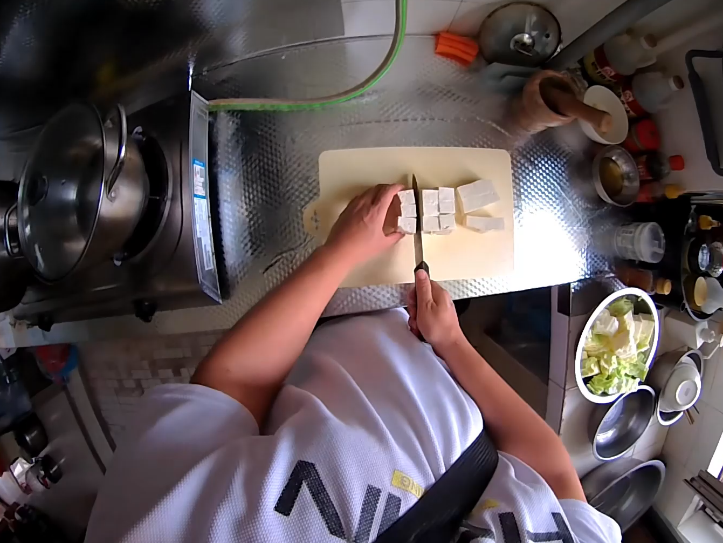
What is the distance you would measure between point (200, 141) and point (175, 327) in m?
1.06

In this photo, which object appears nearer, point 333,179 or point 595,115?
point 595,115

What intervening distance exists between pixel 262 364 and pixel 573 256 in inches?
23.61

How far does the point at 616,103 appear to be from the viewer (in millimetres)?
471

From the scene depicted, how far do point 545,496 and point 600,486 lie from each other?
0.72 m

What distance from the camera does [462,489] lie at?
209 mm

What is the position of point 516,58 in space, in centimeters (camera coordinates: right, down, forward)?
(26.9, -40.0, 47.1)

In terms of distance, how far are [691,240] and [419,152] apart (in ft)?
2.04

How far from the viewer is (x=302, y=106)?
1.744 ft

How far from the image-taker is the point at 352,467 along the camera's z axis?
189mm

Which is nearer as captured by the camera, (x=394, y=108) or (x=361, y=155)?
(x=361, y=155)

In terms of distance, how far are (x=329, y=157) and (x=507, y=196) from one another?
32.6 cm

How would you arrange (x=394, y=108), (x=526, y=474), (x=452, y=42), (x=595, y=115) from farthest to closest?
(x=394, y=108), (x=452, y=42), (x=595, y=115), (x=526, y=474)

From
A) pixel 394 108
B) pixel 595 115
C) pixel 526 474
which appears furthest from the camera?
pixel 394 108

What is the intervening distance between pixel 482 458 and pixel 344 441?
145 mm

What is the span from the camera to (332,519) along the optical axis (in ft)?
0.50

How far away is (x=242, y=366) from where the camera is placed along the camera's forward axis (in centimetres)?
32.0

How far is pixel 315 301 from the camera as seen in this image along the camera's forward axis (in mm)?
415

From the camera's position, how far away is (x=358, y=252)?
0.47 meters

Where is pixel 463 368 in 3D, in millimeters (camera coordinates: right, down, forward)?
(133, 128, 411)

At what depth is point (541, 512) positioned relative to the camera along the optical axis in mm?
174

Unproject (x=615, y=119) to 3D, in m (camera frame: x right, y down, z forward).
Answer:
(0.515, -0.331, 0.486)

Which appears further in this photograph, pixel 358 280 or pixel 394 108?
pixel 394 108
